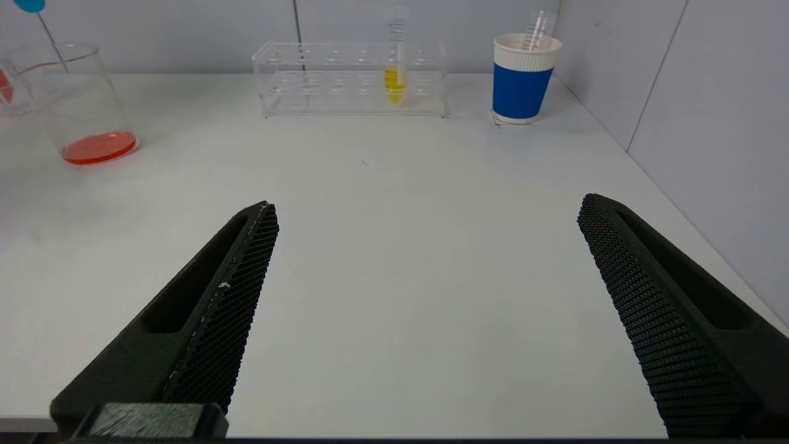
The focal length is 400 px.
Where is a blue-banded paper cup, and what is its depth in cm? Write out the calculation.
Position in the image: (524, 66)
Edge pixels: (525, 122), (527, 50)
Apparent size = sqrt((527 - 525)**2 + (122 - 50)**2) = 72 px
Actual size ~ 8.8 cm
Distance from the camera = focal length * actual size / apparent size = 400 * 8.8 / 72 = 48.9 cm
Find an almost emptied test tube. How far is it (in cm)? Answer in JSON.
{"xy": [396, 76], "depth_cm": 49.6}
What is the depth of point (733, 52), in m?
0.302
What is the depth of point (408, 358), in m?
0.245
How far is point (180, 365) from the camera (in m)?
0.071
